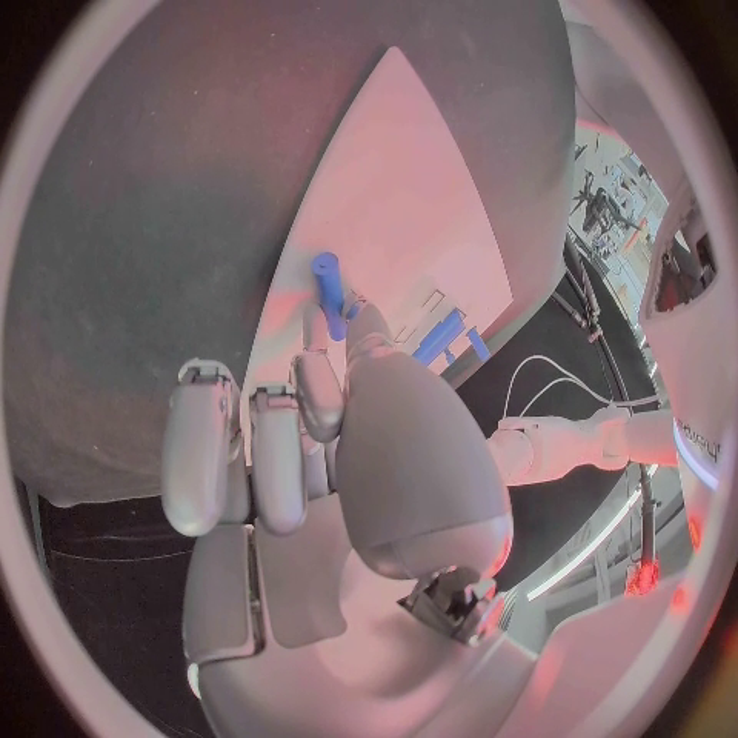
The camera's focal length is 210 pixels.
Input: The small blue peg at pixel (328, 289) or the point at (402, 346): which one is farther away from the camera?
Output: The point at (402, 346).
Input: distance camera the point at (337, 226)
Output: 3.8 inches.
Input: What's the as-the-crow-flies distance from the point at (525, 295) to the point at (402, 346)?
Output: 14.3 inches.
Input: How far would I have to move to get from the small blue peg at pixel (328, 289) to the point at (418, 191) in a straight line?
Output: 2.7 inches.
